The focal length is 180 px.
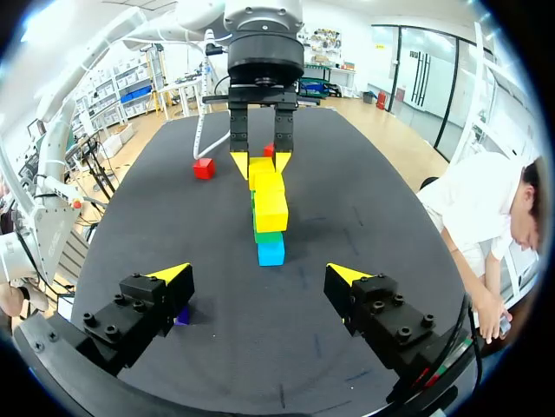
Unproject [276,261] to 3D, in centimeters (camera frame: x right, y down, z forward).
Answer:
(1.2, 7.2, 21.3)

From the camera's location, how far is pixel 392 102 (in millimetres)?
2888

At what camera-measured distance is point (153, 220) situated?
0.894ft

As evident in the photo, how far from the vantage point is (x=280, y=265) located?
0.723 ft

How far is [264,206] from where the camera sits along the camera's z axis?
0.566ft

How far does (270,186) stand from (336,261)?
0.131 m

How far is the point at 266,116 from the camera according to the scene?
553 millimetres

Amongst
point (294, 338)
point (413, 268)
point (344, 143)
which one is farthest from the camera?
point (344, 143)

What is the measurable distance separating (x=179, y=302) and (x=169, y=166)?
37.4 cm

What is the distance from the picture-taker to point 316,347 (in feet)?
0.478

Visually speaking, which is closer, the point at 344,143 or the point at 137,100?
the point at 344,143

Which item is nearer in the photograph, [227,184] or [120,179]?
[227,184]

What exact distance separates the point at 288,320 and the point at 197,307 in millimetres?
106

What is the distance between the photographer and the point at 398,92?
2.720m

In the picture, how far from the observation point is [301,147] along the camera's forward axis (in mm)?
412

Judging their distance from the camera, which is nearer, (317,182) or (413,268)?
(413,268)

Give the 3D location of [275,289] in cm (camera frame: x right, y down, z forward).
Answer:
(1.1, 10.2, 19.8)

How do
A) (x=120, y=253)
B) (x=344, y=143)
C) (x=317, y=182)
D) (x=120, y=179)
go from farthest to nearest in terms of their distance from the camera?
(x=120, y=179), (x=344, y=143), (x=317, y=182), (x=120, y=253)

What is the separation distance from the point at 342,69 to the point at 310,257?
14.545 ft

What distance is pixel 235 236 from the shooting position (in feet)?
0.826

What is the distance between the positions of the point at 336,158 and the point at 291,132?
221 mm

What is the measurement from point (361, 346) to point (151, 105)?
4.867 m

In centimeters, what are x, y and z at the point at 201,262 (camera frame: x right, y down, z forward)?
(-8.5, 8.0, 22.3)
